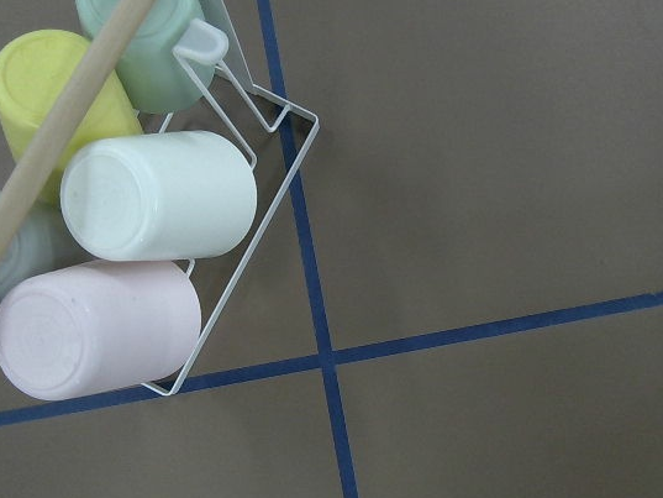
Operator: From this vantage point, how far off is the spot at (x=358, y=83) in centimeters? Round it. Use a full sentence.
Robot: The camera is separated from the spot at (x=358, y=83) by 44 cm.
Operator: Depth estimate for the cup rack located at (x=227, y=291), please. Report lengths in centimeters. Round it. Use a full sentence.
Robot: The camera sees the cup rack located at (x=227, y=291) at a depth of 41 cm.
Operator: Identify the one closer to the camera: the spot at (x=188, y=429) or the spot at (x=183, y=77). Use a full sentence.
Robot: In this photo, of the spot at (x=188, y=429) and the spot at (x=183, y=77), the one closer to the camera is the spot at (x=183, y=77).
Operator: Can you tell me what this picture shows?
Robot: Several pastel-coloured cups sit in a white wire rack on a grey-brown surface marked with crossing lines, with a wooden-looking rod across the top left corner.
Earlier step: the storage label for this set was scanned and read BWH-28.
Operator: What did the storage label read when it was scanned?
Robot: BWH-28
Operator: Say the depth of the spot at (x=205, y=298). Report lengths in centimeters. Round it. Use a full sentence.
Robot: The spot at (x=205, y=298) appears at a camera distance of 42 cm.
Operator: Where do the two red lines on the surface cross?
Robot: The lines are blue, not red, and they cross just below the middle of the photo.
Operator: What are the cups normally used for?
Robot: Drinking from
